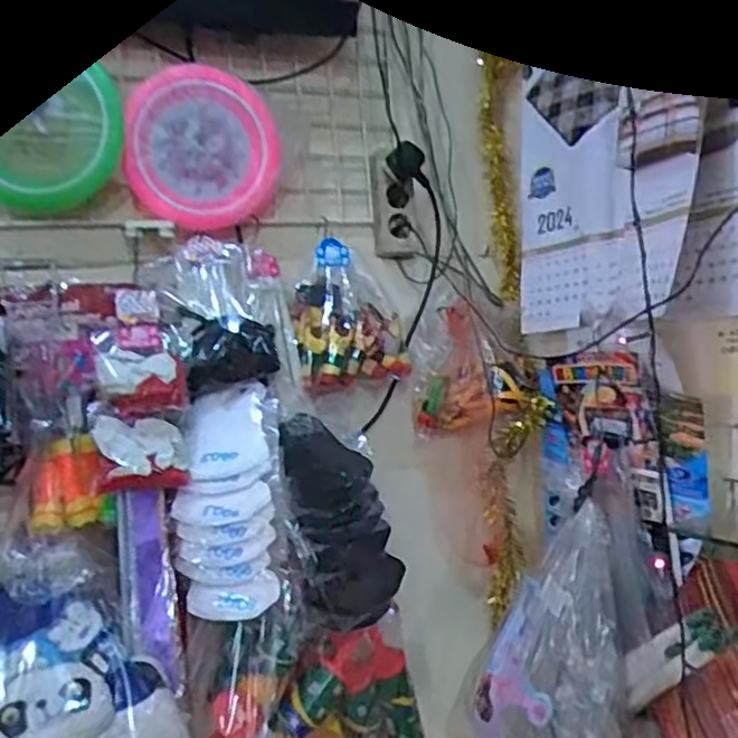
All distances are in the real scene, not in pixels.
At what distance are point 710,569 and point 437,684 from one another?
491 mm

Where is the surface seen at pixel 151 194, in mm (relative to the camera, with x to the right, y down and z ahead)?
(-287, -231, 969)

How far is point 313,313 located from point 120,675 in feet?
1.686

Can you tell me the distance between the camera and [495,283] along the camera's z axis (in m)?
1.189

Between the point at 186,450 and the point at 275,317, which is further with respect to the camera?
the point at 275,317

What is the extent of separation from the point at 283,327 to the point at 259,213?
165mm

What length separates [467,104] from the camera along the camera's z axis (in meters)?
1.207

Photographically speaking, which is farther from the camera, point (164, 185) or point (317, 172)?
point (317, 172)

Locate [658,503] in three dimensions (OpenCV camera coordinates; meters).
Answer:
(0.361, 0.168, 0.918)

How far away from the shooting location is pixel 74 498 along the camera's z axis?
0.894 meters

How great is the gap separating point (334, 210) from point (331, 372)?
259 mm

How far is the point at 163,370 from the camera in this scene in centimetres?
89.2

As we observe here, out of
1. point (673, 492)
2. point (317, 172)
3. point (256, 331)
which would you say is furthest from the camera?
point (317, 172)

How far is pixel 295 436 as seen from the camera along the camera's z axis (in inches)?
37.84

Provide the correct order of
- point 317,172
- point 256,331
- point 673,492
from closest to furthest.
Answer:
1. point 673,492
2. point 256,331
3. point 317,172

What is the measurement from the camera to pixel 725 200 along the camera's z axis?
81.8 cm

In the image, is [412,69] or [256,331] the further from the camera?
[412,69]

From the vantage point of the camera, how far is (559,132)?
1049 millimetres

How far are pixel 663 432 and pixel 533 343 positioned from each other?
340mm

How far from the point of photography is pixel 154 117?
0.968m

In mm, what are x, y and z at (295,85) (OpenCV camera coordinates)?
(-108, -417, 1081)

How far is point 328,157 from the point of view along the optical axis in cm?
109.5

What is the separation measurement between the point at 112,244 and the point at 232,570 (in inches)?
17.67
